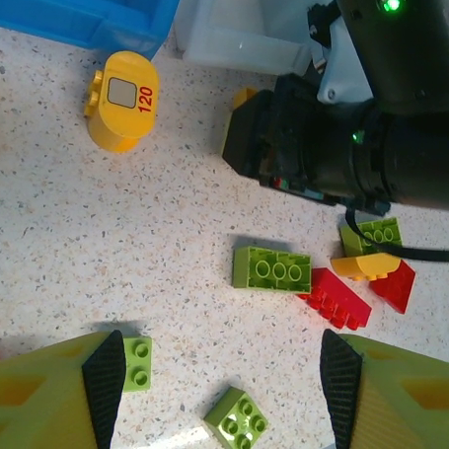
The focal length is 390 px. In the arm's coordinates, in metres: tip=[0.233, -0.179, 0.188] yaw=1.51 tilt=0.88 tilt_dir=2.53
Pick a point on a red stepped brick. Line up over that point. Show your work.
Red stepped brick: pixel (337, 303)
Where the gripper would land: (74, 322)
Error right in the picture ≈ 0.201 m
Error up in the picture ≈ 0.014 m
Picture right, in the arm's axes = (cos(yaw), sin(yaw)) = (cos(1.51), sin(1.51)) = (0.061, 0.998)
Picture up, in the arm's axes = (-sin(yaw), cos(yaw)) = (-0.998, 0.061)
Move = error right × picture right + error up × picture up = 0.201 × (0.061, 0.998) + 0.014 × (-0.998, 0.061) = (-0.002, 0.201) m
Target = tip + move = (0.233, -0.179) + (-0.002, 0.201) = (0.231, 0.022) m
Distance to move = √((-0.002)² + 0.201²) = 0.201 m
Already lined up (within 0.02 m)? 0.201 ≥ 0.02, so no
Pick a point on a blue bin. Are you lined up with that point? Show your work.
Blue bin: pixel (113, 14)
Where the gripper would land: (74, 322)
Error right in the picture ≈ -0.005 m, ignoring height (the point only appears right of the landing spot because of the viewpoint)
Error up in the picture ≈ 0.183 m
Picture right, in the arm's axes = (cos(yaw), sin(yaw)) = (cos(1.51), sin(1.51)) = (0.061, 0.998)
Picture up, in the arm's axes = (-sin(yaw), cos(yaw)) = (-0.998, 0.061)
Move = error right × picture right + error up × picture up = -0.005 × (0.061, 0.998) + 0.183 × (-0.998, 0.061) = (-0.183, 0.006) m
Target = tip + move = (0.233, -0.179) + (-0.183, 0.006) = (0.050, -0.173) m
Distance to move = √((-0.183)² + 0.006²) = 0.183 m
Lined up (within 0.02 m)? 0.183 ≥ 0.02, so no
